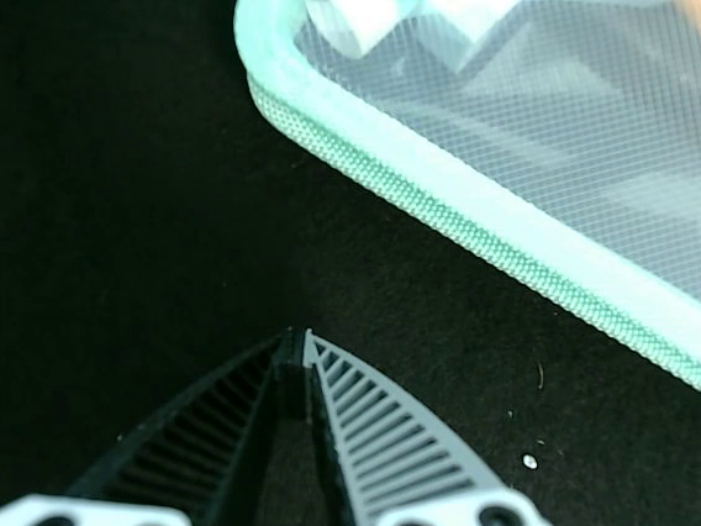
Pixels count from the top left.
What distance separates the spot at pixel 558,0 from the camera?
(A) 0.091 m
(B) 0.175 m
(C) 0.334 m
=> B
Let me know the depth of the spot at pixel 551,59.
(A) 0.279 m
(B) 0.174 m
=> B
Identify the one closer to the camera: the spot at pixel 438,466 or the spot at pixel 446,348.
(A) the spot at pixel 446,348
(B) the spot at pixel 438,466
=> B
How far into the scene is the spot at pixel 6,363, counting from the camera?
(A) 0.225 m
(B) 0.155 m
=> B
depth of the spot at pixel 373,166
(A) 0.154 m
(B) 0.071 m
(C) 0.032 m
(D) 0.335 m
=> A
